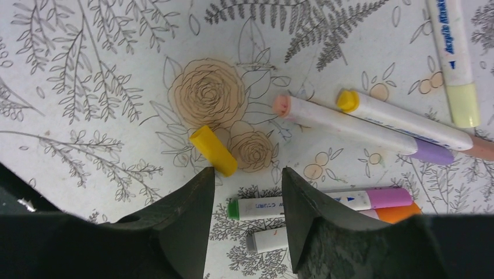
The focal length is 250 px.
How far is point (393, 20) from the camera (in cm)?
13.3
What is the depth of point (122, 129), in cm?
13.7
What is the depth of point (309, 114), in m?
0.136
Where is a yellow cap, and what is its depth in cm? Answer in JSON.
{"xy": [214, 150], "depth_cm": 14.0}
